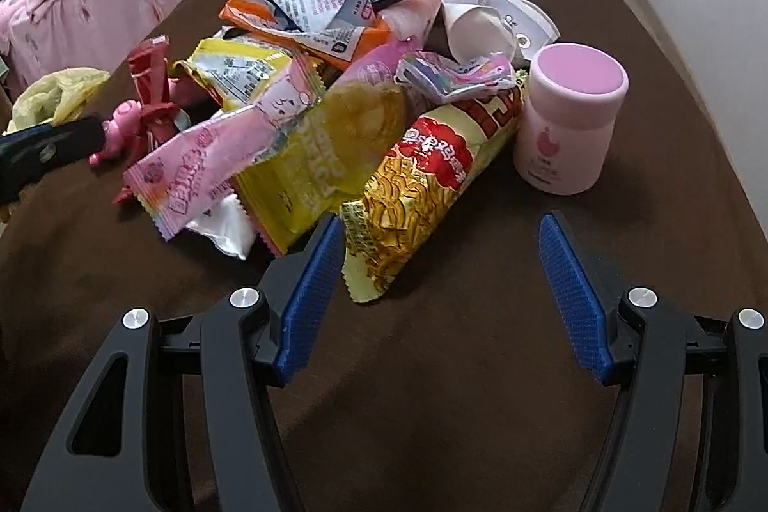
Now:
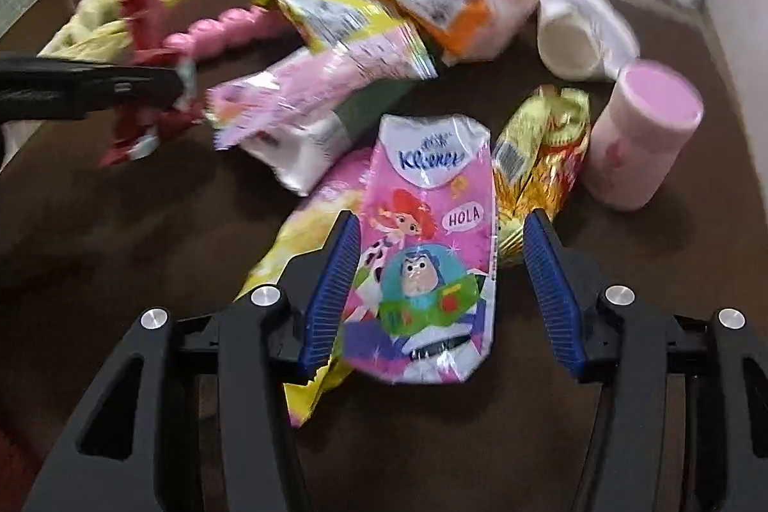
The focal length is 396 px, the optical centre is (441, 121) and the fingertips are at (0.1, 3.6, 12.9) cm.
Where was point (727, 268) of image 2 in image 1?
[695, 238]
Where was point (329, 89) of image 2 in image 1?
[244, 147]
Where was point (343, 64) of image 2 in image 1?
[252, 118]
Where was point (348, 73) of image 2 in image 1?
[258, 126]
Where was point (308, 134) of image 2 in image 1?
[234, 198]
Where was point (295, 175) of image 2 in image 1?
[231, 241]
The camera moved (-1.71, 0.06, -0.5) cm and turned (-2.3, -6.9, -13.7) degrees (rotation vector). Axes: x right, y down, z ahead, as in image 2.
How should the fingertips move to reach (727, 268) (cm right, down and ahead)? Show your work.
In image 1: (695, 238)
Lens distortion: too large to triangulate
Depth ≈ 17.1 cm
Right of the camera ≈ 16.3 cm
Down from the camera ≈ 8.4 cm
Offset = (right, down, depth) - fingertips = (16.3, 8.4, 17.1) - (0.1, 3.6, 12.9) = (16.2, 4.8, 4.2) cm
Between the fingers? no
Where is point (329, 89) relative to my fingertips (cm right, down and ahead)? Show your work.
In image 1: (244, 147)
Lens distortion: too large to triangulate
Depth ≈ 18.1 cm
Right of the camera ≈ -5.3 cm
Down from the camera ≈ -1.5 cm
Offset = (right, down, depth) - fingertips = (-5.3, -1.5, 18.1) - (0.1, 3.6, 12.9) = (-5.4, -5.1, 5.2) cm
Between the fingers? no
